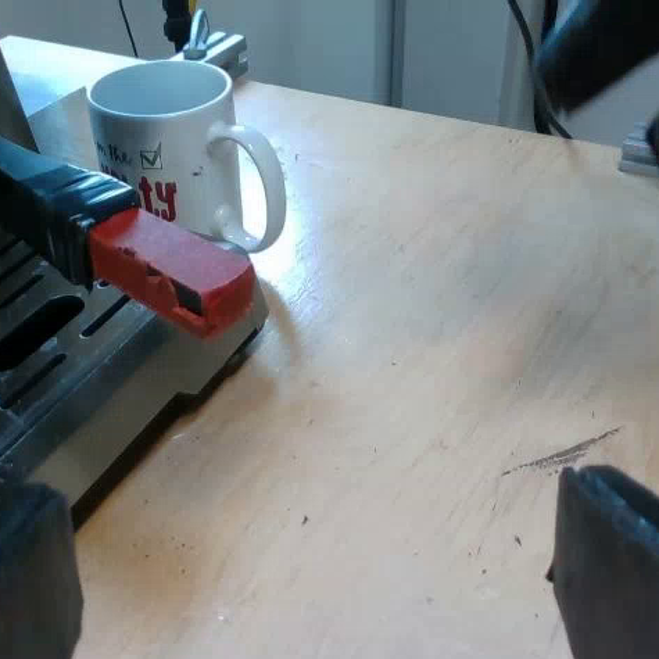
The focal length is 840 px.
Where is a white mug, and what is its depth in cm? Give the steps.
Pixel: (178, 160)
Endpoints: (130, 65), (238, 244)
Size in the image = √((238 - 130)² + (244 - 65)²) = 209 px
Actual size ≈ 12.2 cm
Depth = focal length × actual size / size in the image = 840 × 12.2 / 209 = 49.0 cm
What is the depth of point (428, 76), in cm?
117.0
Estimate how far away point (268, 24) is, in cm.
123.0
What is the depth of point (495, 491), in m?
0.36
